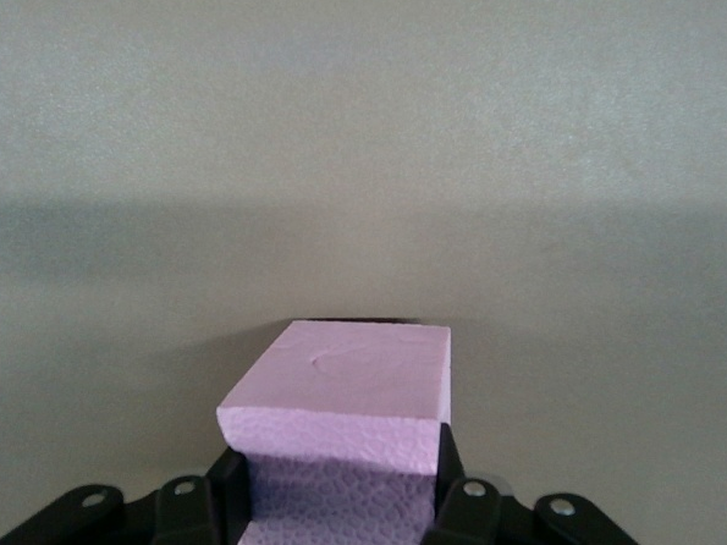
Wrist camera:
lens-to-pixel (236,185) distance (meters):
0.178
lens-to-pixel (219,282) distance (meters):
0.185
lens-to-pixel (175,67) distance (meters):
0.169
